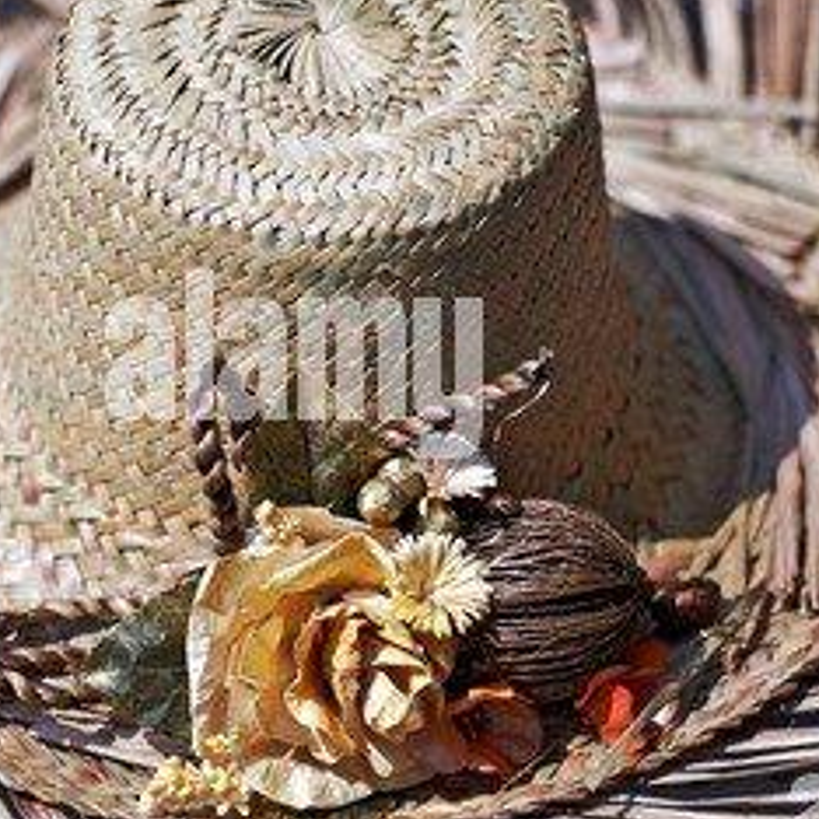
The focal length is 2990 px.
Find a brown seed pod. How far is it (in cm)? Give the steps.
Location: (558, 596)
Edges: (540, 502), (575, 694)
Span in the image = sqrt((575 - 540)^2 + (694 - 502)^2) = 195 px
Actual span: about 5.7 cm
Distance = focal length * actual span / span in the image = 2990 * 5.7 / 195 = 87.4 cm
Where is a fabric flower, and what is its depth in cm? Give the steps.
Location: (313, 670)
Edges: (250, 551), (376, 789)
Span in the image = sqrt((376 - 250)^2 + (789 - 551)^2) = 269 px
Actual span: about 7.7 cm
Distance = focal length * actual span / span in the image = 2990 * 7.7 / 269 = 85.6 cm
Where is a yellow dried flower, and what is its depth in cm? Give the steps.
Location: (194, 789)
Edges: (141, 796), (243, 789)
Span in the image = sqrt((243 - 141)^2 + (796 - 789)^2) = 102 px
Actual span: about 2.9 cm
Distance = focal length * actual span / span in the image = 2990 * 2.9 / 102 = 85.0 cm
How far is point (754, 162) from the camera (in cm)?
107.6
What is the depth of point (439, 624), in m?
0.85
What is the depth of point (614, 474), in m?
0.94
